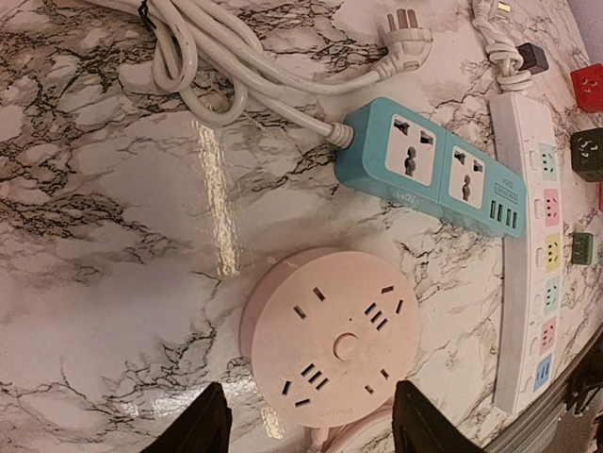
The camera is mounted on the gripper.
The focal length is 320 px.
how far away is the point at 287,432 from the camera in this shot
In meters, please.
around 0.176 meters

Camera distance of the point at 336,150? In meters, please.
around 0.185 meters

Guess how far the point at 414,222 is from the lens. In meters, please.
around 0.207 meters

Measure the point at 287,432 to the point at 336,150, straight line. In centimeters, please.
around 17.9 centimeters

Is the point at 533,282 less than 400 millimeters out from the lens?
yes

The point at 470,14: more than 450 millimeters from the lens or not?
no

